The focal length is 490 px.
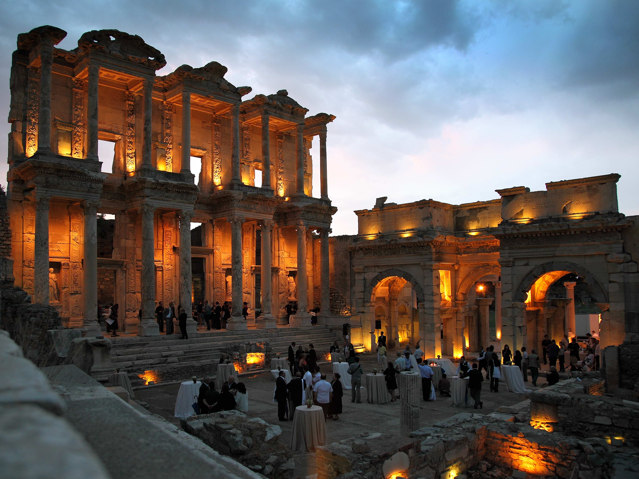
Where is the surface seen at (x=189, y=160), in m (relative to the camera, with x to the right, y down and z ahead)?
(-5.92, -3.60, 22.22)

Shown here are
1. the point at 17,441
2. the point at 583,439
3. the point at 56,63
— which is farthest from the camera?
the point at 56,63

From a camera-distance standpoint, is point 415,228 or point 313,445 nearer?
point 313,445

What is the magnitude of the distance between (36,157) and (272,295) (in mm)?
13865

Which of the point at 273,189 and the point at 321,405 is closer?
the point at 321,405

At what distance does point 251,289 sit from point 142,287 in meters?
6.86

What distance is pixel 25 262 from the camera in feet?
62.2

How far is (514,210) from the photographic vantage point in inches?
812

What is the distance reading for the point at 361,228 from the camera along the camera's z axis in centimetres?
2644

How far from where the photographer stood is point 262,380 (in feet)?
57.5

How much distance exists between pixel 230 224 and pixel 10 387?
957 inches

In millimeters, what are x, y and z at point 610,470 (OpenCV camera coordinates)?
(5201, 4140, 9009)

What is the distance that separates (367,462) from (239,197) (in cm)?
1715

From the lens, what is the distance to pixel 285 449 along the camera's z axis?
8.17 metres

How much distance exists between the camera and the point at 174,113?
24.1 meters

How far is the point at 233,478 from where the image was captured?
2123 millimetres

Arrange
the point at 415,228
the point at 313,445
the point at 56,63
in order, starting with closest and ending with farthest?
the point at 313,445, the point at 56,63, the point at 415,228

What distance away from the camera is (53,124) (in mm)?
19976

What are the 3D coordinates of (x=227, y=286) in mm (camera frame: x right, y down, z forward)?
(-4791, 2446, 25457)

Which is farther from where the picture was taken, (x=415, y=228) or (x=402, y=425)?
(x=415, y=228)

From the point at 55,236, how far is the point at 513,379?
59.5ft

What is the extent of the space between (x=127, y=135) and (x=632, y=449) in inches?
850

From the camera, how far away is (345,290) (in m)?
29.3
